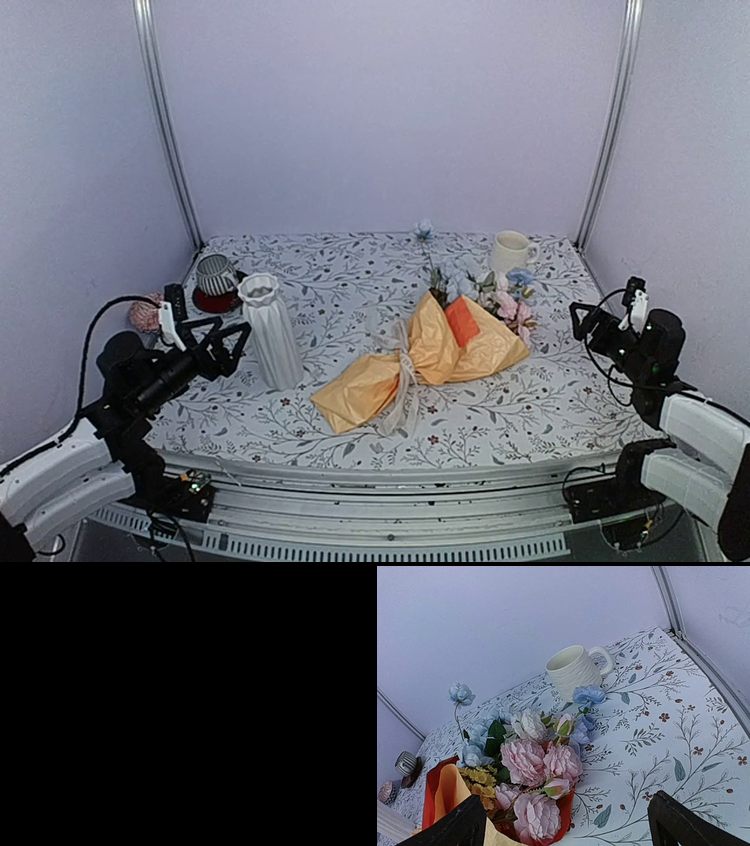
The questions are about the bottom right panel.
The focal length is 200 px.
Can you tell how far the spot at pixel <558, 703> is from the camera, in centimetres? approximately 44.5 cm
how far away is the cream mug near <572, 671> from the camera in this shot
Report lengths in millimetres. approximately 366 mm
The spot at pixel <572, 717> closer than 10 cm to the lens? nope
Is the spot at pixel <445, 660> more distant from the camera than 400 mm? yep
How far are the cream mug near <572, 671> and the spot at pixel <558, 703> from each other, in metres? approximately 0.102 m
